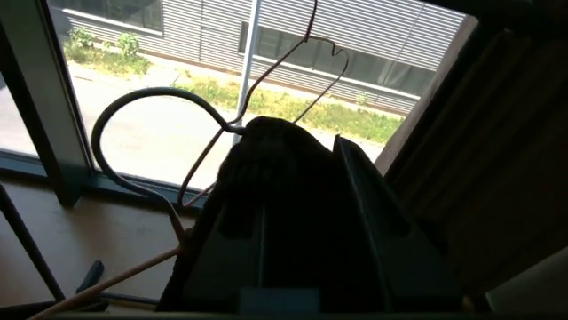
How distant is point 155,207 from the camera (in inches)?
55.14

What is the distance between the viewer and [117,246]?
122.0 centimetres

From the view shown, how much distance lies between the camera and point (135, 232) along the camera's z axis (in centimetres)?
128.6

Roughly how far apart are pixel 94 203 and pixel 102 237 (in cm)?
20.5

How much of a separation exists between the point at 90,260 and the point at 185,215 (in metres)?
0.42

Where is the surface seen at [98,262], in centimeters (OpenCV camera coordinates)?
(-73.0, 40.4, 112.7)

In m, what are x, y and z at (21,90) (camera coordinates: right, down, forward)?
(-0.891, -0.240, 0.966)

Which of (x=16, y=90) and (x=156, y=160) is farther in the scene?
(x=156, y=160)

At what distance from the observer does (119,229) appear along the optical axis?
1.27 meters

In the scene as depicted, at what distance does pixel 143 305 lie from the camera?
3.530ft

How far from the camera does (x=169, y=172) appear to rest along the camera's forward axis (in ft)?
4.95

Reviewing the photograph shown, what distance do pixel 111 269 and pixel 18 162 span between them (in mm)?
727

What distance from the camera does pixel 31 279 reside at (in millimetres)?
1052

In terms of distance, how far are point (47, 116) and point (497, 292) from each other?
2.07 m

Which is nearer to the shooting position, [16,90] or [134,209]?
[16,90]

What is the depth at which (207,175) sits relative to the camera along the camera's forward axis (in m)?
1.49

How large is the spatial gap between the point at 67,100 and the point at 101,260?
2.250 feet

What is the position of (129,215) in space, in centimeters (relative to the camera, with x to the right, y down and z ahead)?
(-72.0, 25.7, 133.7)

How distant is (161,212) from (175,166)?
0.24 m

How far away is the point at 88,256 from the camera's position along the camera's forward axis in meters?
1.16
